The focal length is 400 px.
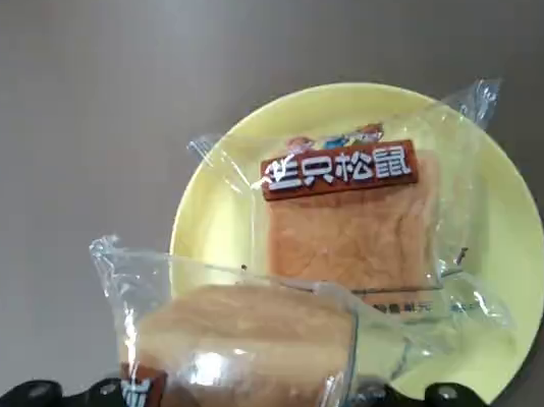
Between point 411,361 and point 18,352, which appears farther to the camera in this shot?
point 18,352

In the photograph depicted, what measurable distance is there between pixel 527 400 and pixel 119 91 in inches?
11.23

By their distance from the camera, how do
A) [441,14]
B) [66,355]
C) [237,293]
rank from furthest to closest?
[66,355]
[441,14]
[237,293]

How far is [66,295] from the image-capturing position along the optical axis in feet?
0.78

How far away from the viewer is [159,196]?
233mm

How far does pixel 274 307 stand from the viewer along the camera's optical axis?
13.0 cm

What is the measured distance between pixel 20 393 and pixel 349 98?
18.0 centimetres

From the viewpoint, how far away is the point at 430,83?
21.5cm

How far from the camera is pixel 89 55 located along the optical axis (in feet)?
0.80

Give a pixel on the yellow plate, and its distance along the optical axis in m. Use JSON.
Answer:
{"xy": [514, 276], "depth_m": 0.193}

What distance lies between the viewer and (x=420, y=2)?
21.8 cm

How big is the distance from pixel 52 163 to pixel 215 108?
0.11 m

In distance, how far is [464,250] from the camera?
20.3cm

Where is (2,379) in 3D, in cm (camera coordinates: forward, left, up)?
(24.1, 16.9, -11.0)

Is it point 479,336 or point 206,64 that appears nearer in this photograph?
point 479,336

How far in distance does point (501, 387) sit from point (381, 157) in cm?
12.6

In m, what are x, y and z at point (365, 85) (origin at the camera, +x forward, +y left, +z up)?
(0.199, -0.046, 0.058)

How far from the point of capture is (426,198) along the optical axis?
0.19m
